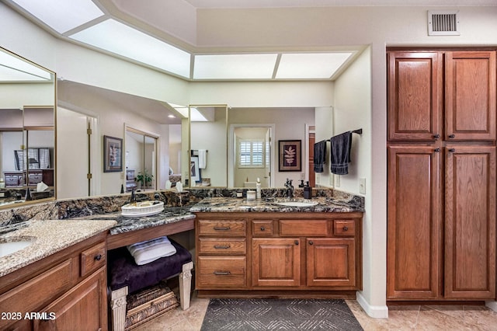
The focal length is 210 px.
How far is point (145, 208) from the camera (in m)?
1.906
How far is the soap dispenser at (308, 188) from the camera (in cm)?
246.5
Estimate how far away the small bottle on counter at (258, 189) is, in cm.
253.5
